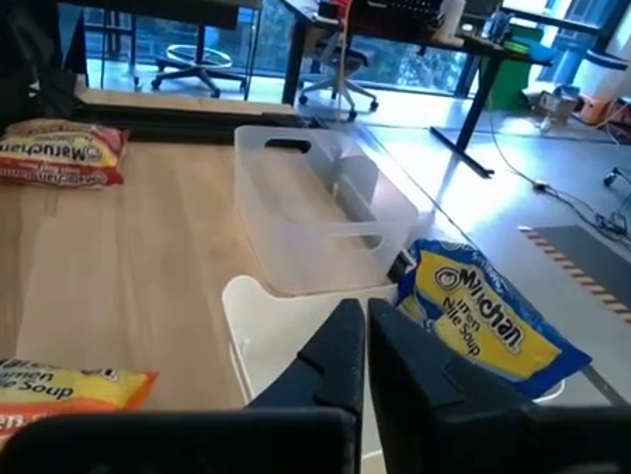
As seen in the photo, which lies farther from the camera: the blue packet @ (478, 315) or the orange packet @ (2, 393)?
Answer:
the blue packet
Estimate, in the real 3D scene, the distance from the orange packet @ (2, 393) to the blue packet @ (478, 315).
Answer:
0.9 ft
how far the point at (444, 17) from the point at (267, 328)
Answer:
7.9 ft
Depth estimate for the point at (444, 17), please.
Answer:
7.5 ft
